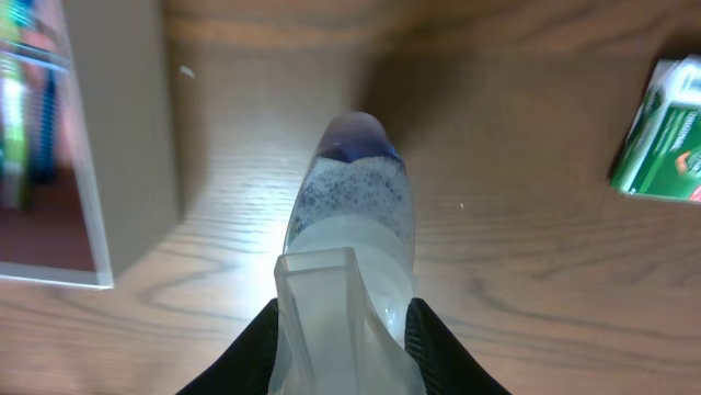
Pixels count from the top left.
Estimate the camera's range to the spot at (529, 343). [cm] Leave out the unit.
32.6
Work out how far the spot at (276, 308) is from the camera's viewpoint. [cm] Leave out the unit.
8.5
Say the depth of the spot at (334, 213). [cm] Leave out the unit.
13.3
Ranking the spot at (209, 109) and the spot at (73, 93) by distance from the camera, which comes out farther?
spot at (209, 109)
